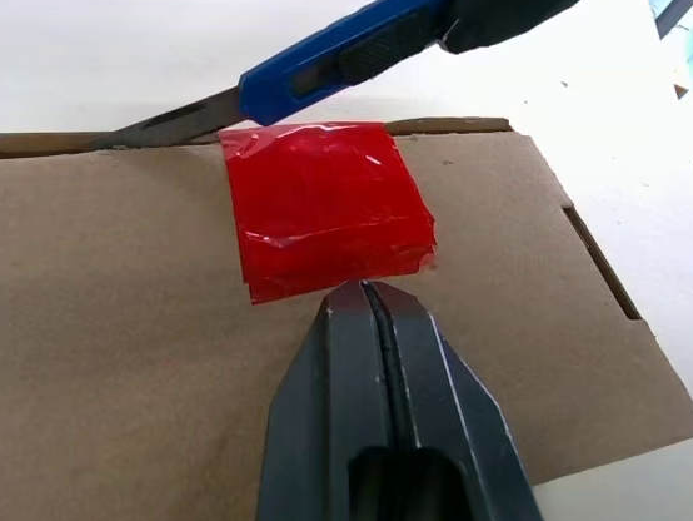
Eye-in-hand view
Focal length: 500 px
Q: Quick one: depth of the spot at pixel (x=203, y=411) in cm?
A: 8cm from the camera.
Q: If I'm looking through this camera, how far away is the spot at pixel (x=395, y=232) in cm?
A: It's about 11cm away.
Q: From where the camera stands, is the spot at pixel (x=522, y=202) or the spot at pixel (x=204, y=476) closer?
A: I'd say the spot at pixel (x=204, y=476).
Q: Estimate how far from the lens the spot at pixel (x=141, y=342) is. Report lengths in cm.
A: Roughly 9cm.
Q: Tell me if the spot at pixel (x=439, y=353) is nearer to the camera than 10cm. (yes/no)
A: yes
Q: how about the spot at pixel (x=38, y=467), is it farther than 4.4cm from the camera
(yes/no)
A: yes
